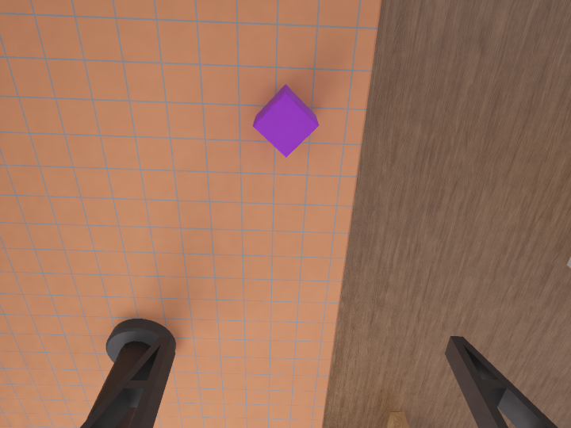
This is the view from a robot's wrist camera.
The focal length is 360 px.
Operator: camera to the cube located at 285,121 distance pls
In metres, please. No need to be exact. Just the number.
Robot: 0.32
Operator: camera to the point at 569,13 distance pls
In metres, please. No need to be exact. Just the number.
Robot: 1.12
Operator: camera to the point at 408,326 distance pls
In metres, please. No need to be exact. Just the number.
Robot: 1.74
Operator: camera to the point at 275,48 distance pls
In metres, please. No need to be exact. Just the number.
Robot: 0.33
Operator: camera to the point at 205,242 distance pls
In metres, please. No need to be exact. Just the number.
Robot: 0.43
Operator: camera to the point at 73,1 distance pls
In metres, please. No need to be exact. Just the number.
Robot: 0.31
